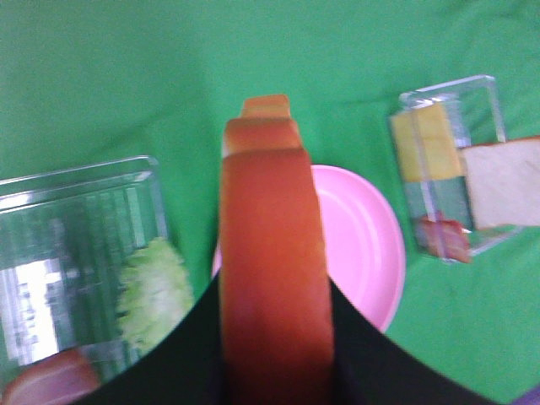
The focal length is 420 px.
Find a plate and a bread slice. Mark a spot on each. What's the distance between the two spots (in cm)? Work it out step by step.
Plate: pixel (366, 261), depth ≈ 46.0 cm
Bread slice: pixel (501, 170), depth ≈ 48.4 cm
Difference across the image ≈ 18.9 cm
Depth difference = 48.4 − 46.0 = 2.4 cm
Total distance = √(difference across the image² + depth difference²) = √(18.9² + 2.4²) = 19.1 cm
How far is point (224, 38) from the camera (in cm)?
42.6
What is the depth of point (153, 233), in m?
0.38
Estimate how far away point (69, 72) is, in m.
0.37
